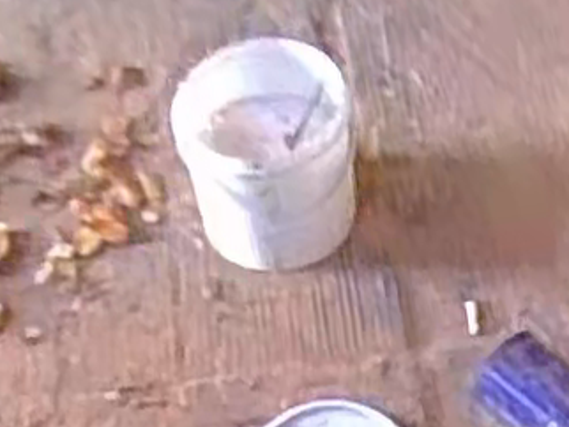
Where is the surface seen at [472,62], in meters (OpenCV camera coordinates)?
(0.234, -0.187, 1.525)

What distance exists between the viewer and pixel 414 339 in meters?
1.332

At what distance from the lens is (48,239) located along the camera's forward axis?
4.560 ft

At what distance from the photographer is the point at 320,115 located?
4.462ft

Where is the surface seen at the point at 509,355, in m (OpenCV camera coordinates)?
(0.215, 0.135, 1.149)

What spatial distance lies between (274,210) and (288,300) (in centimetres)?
13.1

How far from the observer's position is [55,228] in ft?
4.589

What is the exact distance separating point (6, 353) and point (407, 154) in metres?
0.526

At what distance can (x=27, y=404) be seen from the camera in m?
1.293

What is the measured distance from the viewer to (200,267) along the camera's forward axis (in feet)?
4.503

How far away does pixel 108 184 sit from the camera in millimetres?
1431

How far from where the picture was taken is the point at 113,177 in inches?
56.59

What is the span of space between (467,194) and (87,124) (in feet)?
1.518

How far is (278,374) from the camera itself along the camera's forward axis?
4.230 ft

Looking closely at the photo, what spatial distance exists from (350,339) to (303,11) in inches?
19.22

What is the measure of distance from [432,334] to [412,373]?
3.02 inches

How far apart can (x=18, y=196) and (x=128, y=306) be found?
0.652 feet

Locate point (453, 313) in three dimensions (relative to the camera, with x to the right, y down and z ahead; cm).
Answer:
(18.6, 11.0, 133.6)
